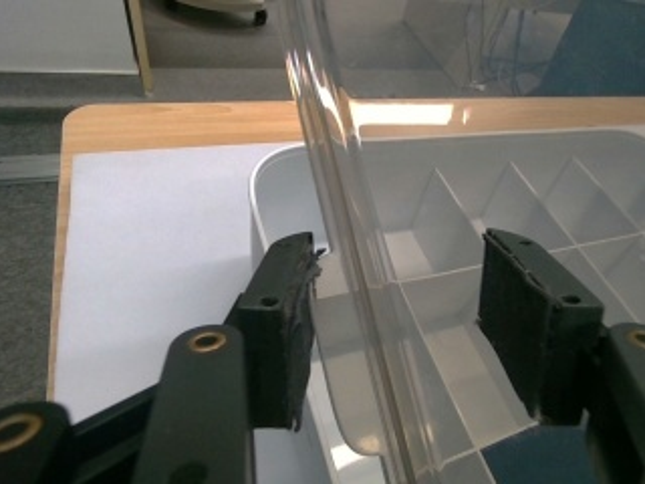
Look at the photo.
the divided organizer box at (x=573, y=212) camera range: 0.18 m
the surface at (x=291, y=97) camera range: 1.44 m
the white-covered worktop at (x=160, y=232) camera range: 0.28 m
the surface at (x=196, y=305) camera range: 0.25 m
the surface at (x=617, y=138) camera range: 0.19 m
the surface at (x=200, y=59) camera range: 1.50 m
